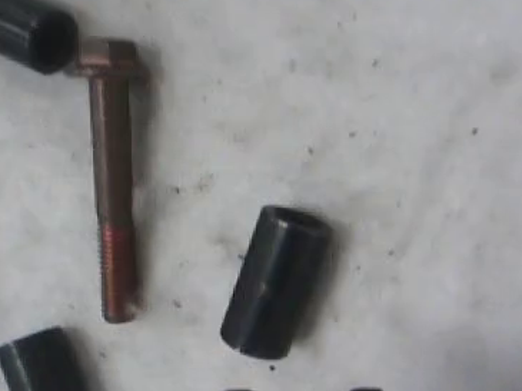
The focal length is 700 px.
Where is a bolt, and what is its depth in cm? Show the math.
Location: (107, 62)
Endpoints: (110, 39), (110, 322)
Span in pixels = 322 - 39 = 283 px
Actual span: about 7.1 cm
Distance from the camera = focal length * actual span / span in pixels = 700 * 7.1 / 283 = 17.6 cm
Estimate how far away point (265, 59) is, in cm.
16.8
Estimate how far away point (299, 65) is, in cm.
16.5
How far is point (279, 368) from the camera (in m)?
0.18
